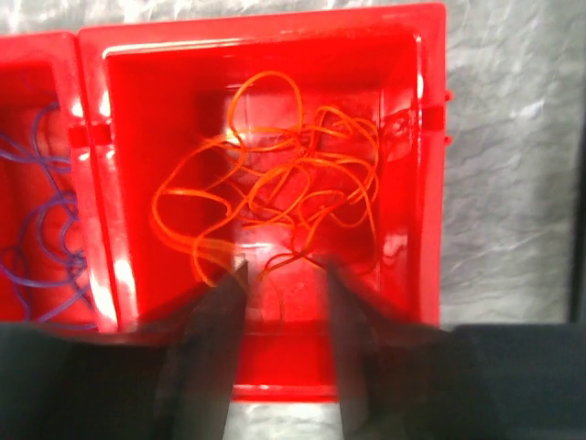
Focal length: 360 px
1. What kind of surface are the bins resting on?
They are on a grey, mottled surface that looks a bit like stone.
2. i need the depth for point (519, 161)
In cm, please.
19 cm
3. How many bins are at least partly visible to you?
Two
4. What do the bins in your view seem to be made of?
They seem to be made of shiny, hard plastic.
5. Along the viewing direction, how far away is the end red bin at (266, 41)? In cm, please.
11 cm
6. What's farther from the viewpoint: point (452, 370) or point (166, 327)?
point (166, 327)
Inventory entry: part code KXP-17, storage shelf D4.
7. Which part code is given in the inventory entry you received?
KXP-17
